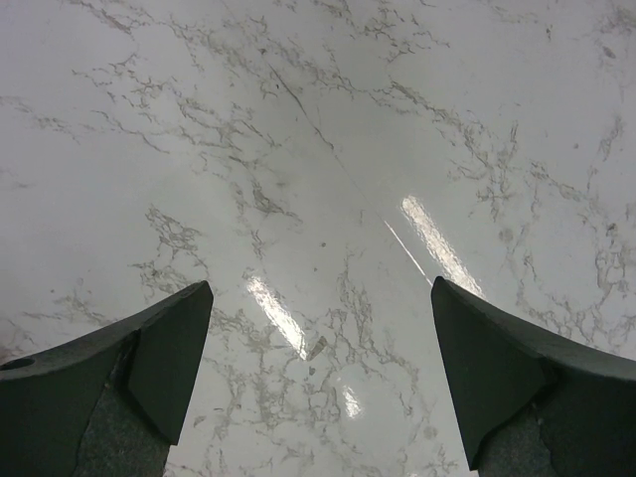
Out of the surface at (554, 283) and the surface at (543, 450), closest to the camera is the surface at (543, 450).
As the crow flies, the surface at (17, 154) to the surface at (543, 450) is sixteen inches.
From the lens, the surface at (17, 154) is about twelve inches away.
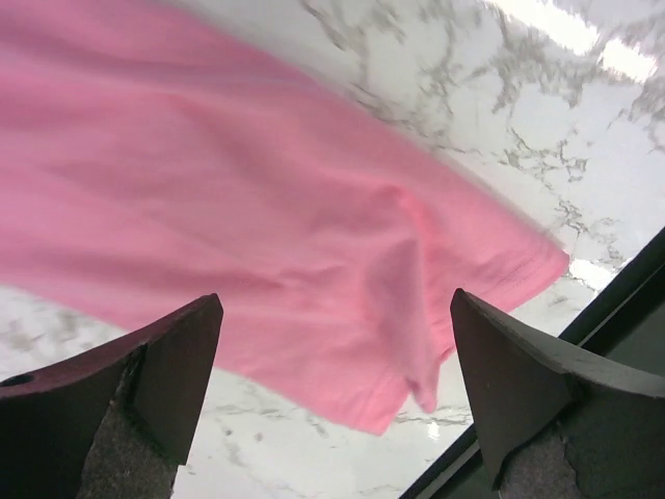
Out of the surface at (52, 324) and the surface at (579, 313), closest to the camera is the surface at (579, 313).
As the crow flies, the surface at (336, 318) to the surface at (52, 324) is eight inches.
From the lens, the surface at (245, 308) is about ten inches away.
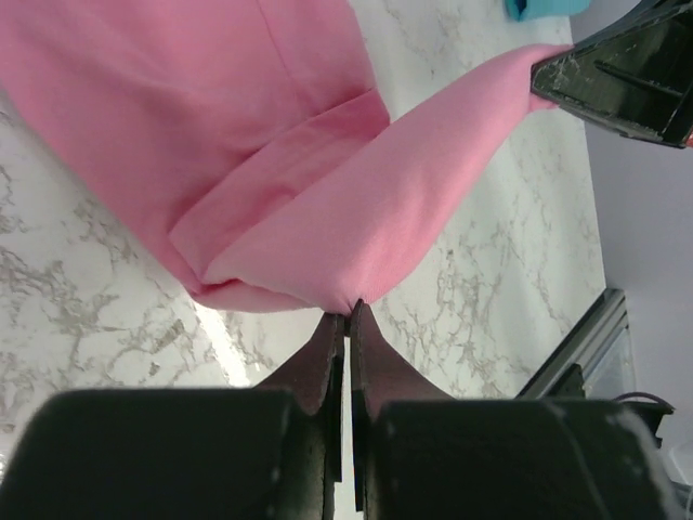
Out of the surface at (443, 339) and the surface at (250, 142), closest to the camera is the surface at (250, 142).
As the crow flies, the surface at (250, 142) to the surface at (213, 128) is one inch.
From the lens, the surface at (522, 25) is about twenty inches away.
